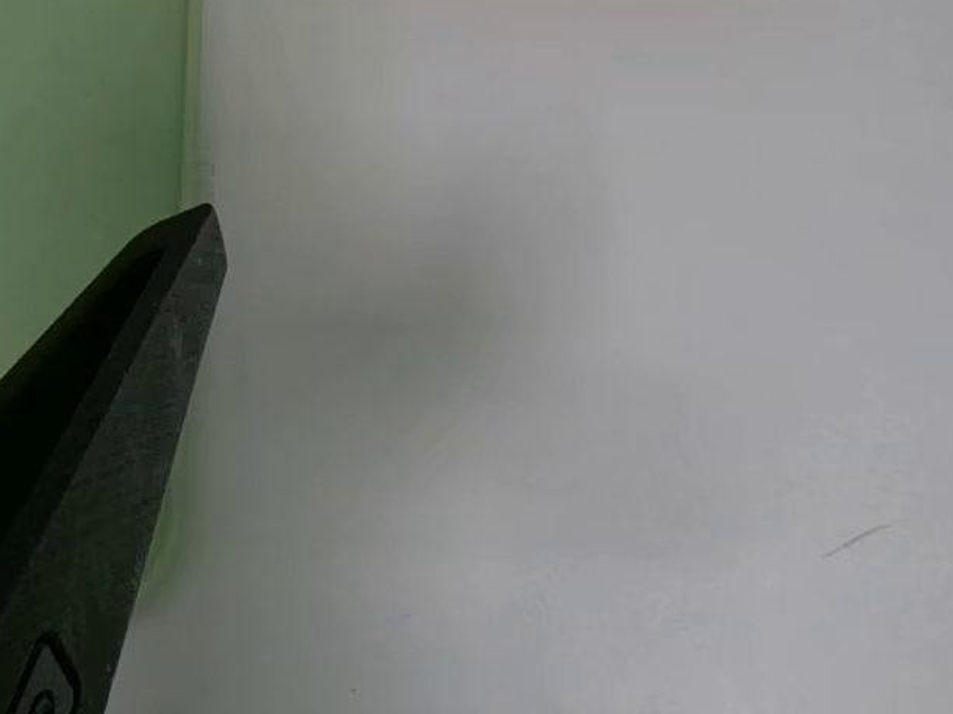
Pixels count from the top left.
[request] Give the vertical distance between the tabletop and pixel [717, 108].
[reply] About 0 mm.
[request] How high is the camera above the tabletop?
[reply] About 311 mm.
